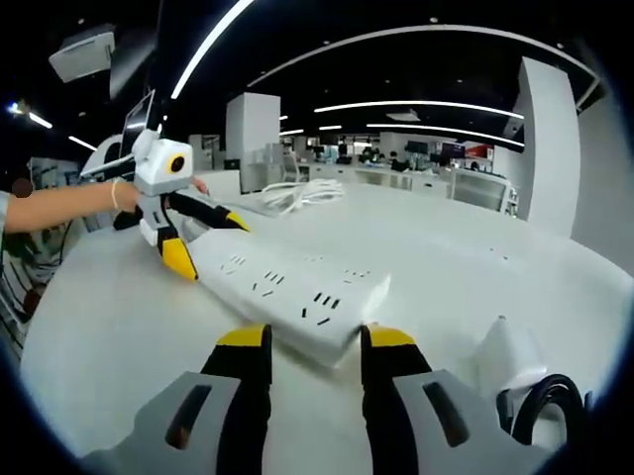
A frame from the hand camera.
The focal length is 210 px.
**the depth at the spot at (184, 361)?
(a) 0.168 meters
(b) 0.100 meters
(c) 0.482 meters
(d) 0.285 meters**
(b)

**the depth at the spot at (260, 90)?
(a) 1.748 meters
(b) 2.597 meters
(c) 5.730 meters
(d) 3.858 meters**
(d)

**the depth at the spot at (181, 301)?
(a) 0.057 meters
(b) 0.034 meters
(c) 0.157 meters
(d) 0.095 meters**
(c)

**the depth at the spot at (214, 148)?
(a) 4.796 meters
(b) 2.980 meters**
(a)

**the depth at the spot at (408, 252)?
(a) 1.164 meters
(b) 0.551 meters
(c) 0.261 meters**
(c)

